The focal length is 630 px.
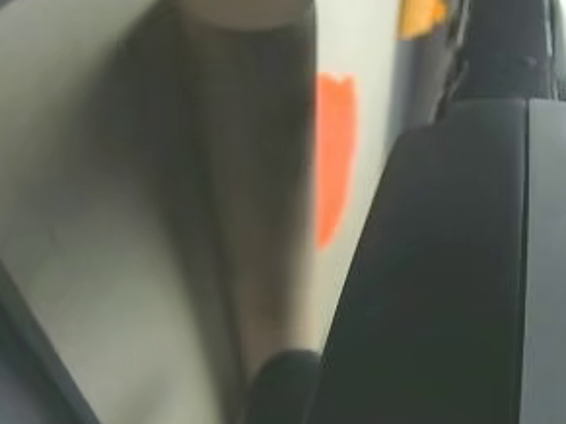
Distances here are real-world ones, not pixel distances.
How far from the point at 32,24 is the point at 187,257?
0.081m

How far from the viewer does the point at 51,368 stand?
13.9 cm

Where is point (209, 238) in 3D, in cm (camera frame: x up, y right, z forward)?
(-0.7, -1.9, 17.6)

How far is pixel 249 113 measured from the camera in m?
0.121

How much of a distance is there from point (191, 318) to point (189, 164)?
0.051 m

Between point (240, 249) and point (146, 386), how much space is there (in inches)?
1.79

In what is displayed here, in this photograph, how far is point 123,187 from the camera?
0.136m

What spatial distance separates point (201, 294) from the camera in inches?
7.28

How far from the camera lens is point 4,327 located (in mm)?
128

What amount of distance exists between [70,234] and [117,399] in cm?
5.4

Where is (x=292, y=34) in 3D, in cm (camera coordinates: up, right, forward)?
(3.1, 0.2, 10.9)

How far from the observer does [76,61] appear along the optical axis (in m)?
0.111

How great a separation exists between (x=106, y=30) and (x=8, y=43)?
0.068ft

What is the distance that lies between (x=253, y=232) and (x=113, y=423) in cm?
5.8

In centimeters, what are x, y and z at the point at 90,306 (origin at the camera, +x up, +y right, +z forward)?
(-1.9, -3.8, 13.9)

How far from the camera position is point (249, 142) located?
12.7 cm

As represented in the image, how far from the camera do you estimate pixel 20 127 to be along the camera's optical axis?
0.346 feet

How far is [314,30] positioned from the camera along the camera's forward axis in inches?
4.44
